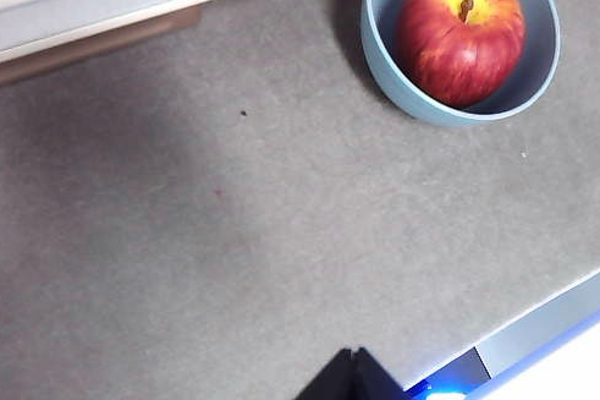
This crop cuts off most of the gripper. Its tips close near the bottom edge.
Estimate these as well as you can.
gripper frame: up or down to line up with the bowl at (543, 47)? up
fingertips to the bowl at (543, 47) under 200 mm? nope
